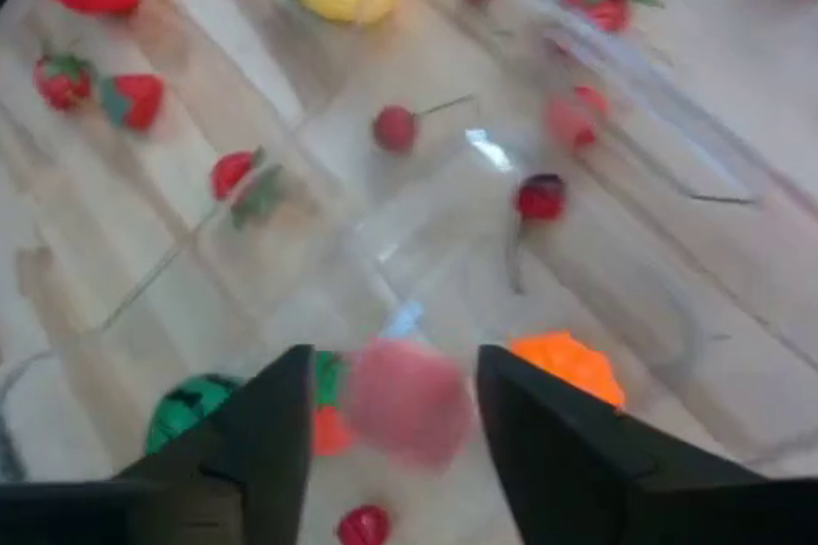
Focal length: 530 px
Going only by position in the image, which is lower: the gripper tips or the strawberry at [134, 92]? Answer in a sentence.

In the image, the gripper tips appear lower than the strawberry at [134, 92].

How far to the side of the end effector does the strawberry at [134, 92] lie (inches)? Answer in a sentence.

The lateral offset of the strawberry at [134, 92] from the gripper fingertips is 5.8 inches to the left.

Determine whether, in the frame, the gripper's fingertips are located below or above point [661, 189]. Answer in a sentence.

The gripper's fingertips appear below point [661, 189] in the frame.

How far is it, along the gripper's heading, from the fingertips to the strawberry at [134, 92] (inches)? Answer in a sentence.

The approach depth from the fingertips to the strawberry at [134, 92] is about 9.6 inches.

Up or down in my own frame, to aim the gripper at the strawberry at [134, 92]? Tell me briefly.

It's up in the gripper's frame.

